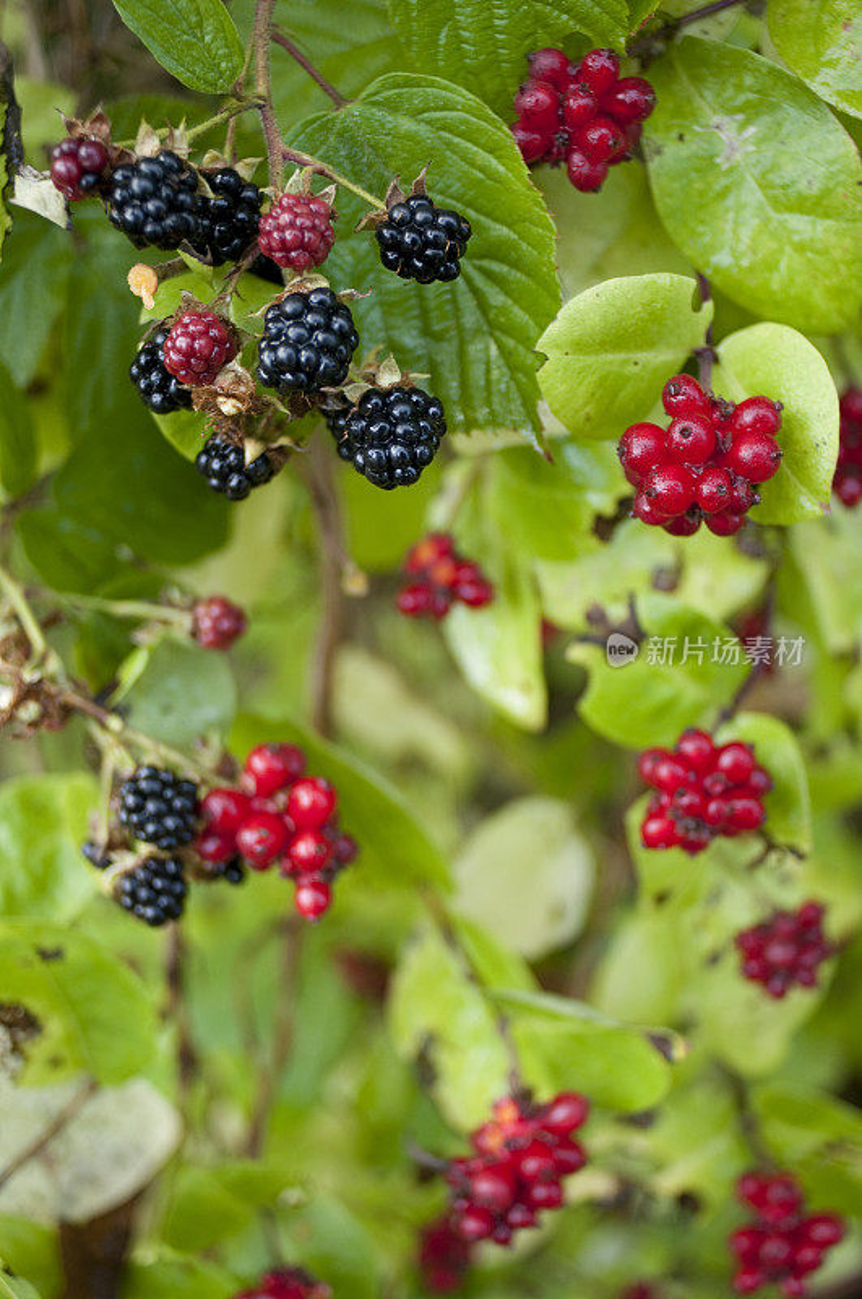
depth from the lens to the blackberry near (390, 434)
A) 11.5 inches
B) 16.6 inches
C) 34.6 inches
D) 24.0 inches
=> A
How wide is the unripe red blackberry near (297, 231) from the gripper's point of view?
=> 0.5 inches
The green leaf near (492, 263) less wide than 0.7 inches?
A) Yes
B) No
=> B
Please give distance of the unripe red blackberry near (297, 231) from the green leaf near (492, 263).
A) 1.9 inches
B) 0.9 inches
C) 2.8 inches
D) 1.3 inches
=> A
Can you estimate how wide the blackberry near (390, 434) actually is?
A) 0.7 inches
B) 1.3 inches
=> A
